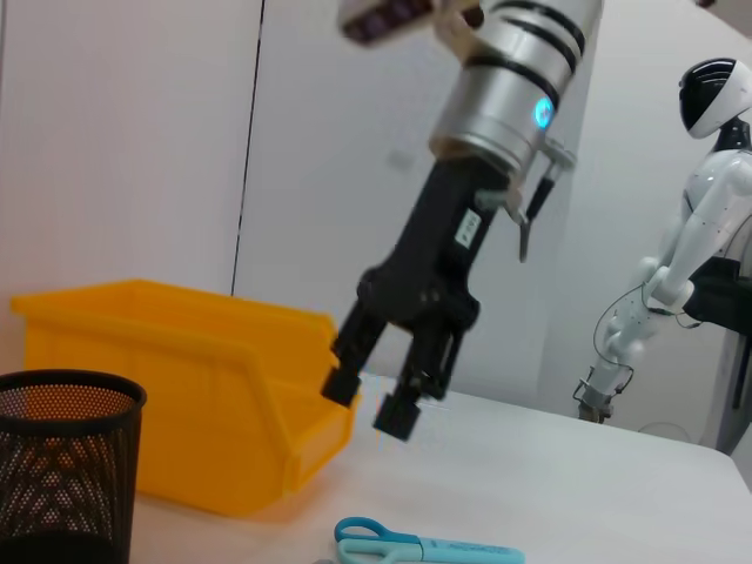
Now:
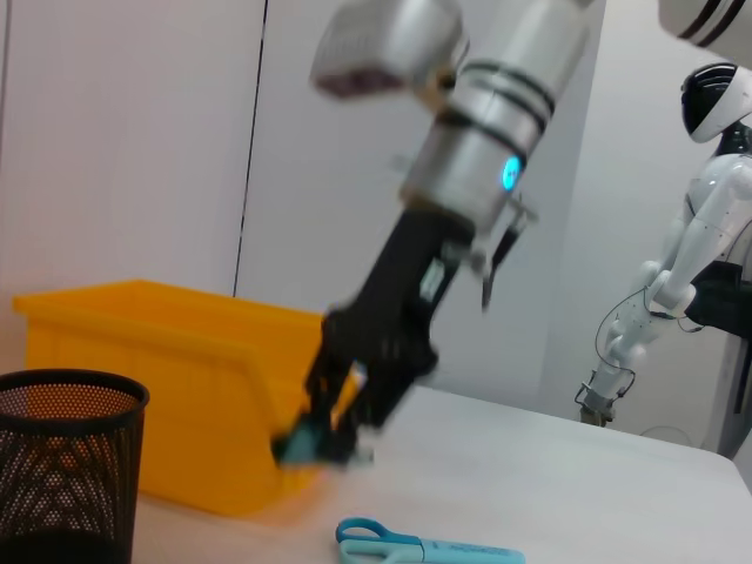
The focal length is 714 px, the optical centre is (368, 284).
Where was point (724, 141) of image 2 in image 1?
[722, 137]
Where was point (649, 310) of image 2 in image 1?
[647, 307]
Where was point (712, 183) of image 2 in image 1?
[710, 180]
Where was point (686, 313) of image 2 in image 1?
[684, 309]
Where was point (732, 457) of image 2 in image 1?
[730, 453]
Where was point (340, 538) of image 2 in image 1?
[338, 537]
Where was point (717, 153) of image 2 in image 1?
[715, 149]
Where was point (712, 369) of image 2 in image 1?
[711, 365]
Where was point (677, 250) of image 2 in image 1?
[675, 247]
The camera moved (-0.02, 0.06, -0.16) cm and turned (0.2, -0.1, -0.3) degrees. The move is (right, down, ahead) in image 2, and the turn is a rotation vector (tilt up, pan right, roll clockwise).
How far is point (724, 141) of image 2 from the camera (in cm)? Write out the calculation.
Same point in image 1: (722, 137)
Lens distortion: small
Corrected for the turn = (722, 137) rotated by (-0.2, 0.1, 0.3) degrees = (724, 141)
Disparity in x = 724 - 724 = 0 px, too small to triangulate
Depth by eye: about 196.3 cm
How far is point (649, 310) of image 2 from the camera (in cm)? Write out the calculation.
Same point in image 1: (647, 307)
Lens distortion: small
Corrected for the turn = (647, 307) rotated by (-0.2, 0.1, 0.3) degrees = (648, 311)
Disparity in x = 648 - 649 = -1 px, too small to triangulate
Depth by eye: about 185.3 cm
